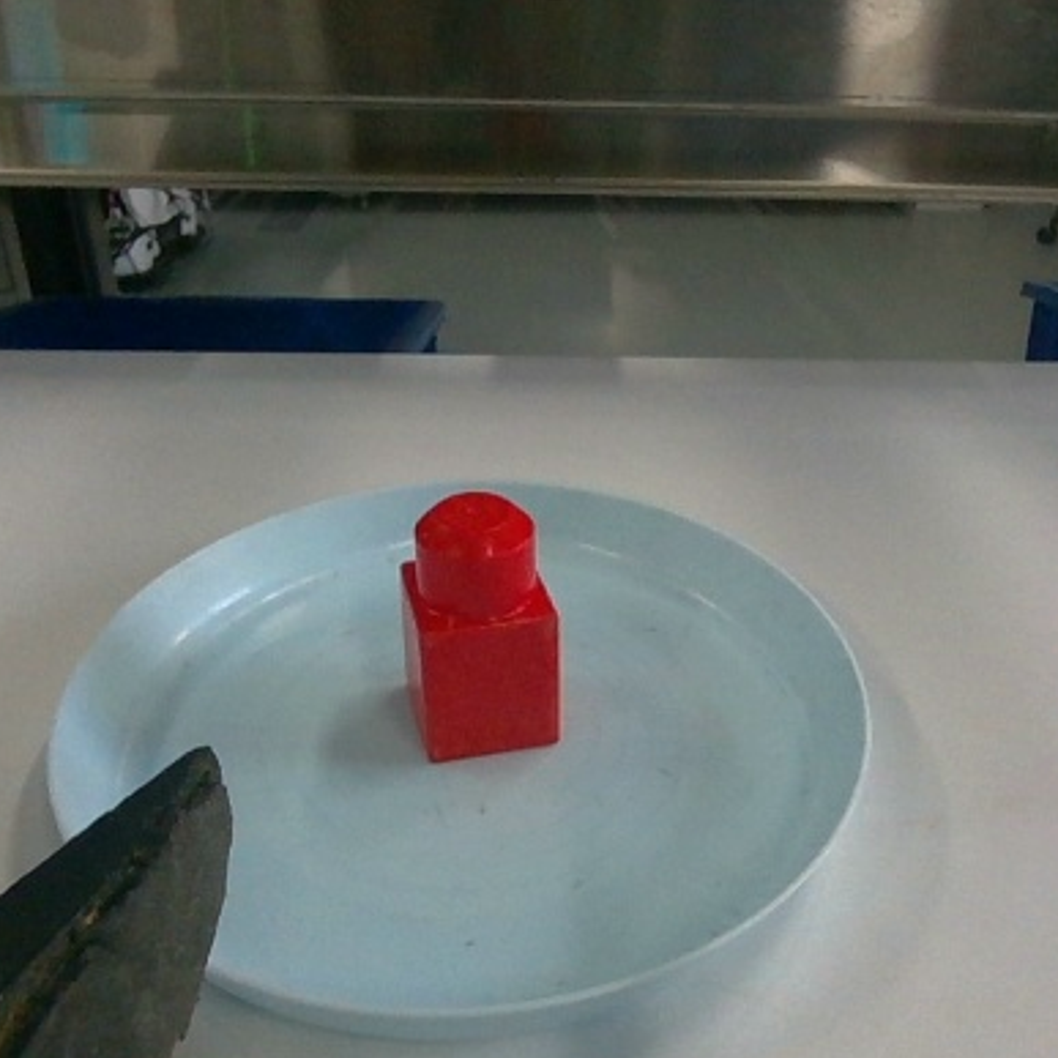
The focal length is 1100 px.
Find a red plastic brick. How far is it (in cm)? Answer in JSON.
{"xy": [482, 632], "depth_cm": 24.1}
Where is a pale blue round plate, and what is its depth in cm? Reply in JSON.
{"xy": [736, 799], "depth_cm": 25.3}
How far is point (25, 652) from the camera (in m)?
0.297
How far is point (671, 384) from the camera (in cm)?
47.7
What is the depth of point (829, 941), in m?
0.227
